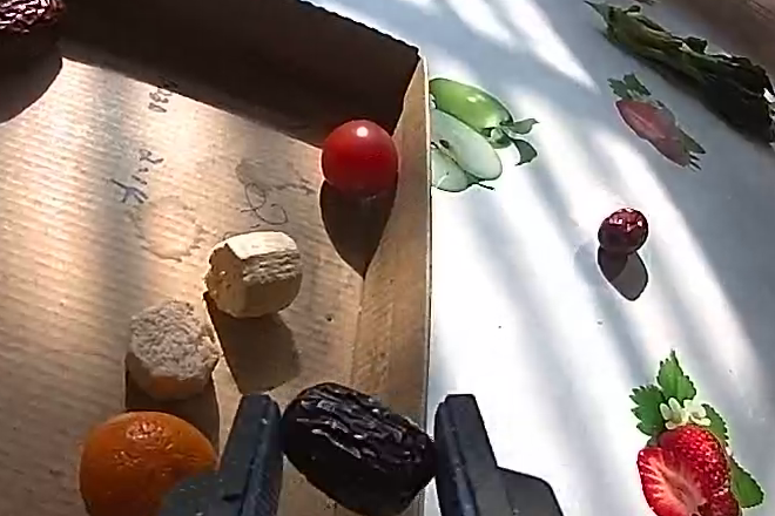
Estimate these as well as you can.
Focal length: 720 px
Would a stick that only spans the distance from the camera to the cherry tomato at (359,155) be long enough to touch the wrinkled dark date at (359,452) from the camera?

yes

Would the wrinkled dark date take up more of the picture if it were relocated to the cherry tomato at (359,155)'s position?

no

